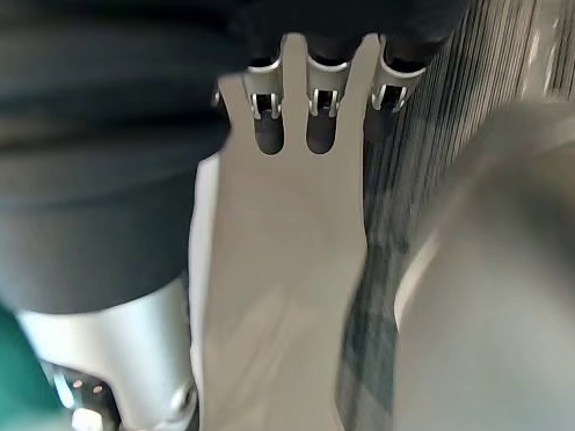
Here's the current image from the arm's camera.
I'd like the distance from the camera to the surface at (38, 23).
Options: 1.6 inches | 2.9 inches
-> 1.6 inches
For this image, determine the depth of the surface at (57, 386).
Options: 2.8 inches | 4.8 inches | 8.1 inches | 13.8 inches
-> 2.8 inches
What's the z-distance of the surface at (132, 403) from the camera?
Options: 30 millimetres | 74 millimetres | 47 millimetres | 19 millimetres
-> 74 millimetres
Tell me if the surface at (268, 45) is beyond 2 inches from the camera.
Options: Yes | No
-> Yes
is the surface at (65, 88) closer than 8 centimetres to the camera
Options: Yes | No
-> Yes
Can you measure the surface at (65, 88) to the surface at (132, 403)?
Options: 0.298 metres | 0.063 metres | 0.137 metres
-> 0.063 metres
